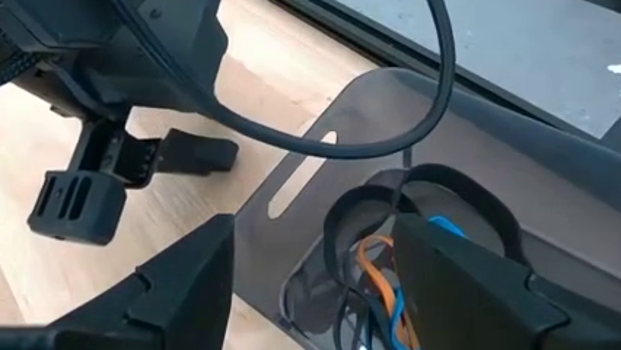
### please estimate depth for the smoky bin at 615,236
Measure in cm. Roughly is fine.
Somewhere near 25 cm.

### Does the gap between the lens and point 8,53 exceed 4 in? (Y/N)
Y

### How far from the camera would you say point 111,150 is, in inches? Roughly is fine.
The depth is 9 in.

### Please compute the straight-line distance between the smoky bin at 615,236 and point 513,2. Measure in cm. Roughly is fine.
About 147 cm apart.

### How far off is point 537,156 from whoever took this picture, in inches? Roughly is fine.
Maybe 10 in.

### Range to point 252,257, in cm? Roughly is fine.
Around 24 cm.

